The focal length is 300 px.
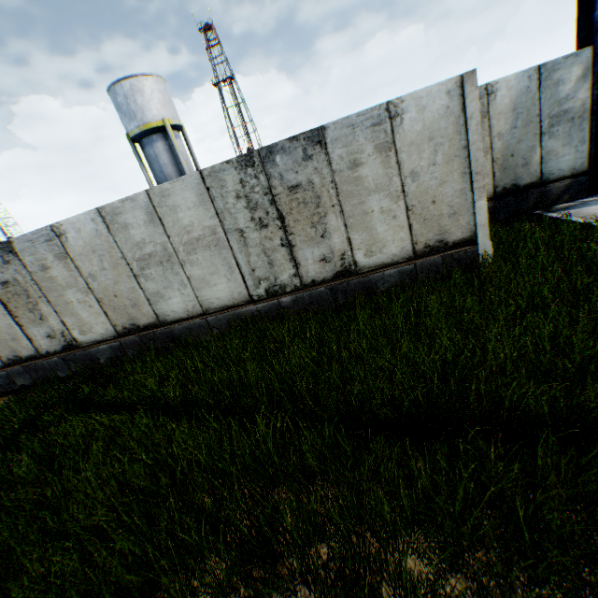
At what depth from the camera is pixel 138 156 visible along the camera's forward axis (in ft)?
74.4

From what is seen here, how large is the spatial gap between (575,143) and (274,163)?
8352mm

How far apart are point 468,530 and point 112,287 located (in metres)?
7.69

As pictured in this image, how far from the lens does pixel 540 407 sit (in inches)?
115

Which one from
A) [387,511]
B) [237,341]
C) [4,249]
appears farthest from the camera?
[4,249]

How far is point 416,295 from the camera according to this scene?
19.1ft

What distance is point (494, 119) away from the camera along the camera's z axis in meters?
7.93

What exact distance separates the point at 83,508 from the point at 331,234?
5.66m

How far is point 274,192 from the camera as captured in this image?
19.5ft

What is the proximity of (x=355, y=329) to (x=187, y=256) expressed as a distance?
401 centimetres

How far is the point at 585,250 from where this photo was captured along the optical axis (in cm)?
538

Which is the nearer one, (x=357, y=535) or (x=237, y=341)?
(x=357, y=535)

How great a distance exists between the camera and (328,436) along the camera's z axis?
11.3ft

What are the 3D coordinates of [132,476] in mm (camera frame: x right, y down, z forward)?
(-1959, 2080, 3512)

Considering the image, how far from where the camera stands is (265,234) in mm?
6285

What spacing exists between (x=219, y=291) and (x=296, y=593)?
17.8 feet

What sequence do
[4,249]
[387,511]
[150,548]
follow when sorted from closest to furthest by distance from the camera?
[387,511]
[150,548]
[4,249]

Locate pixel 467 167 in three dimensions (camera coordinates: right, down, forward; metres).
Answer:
(3.11, -2.42, 5.52)

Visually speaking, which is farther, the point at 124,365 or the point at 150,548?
the point at 124,365

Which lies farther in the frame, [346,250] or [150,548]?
[346,250]

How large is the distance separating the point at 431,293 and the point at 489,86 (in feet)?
20.1

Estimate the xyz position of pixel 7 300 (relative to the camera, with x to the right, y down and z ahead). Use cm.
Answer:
(-720, 3, 740)

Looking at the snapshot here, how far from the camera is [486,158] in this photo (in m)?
8.30
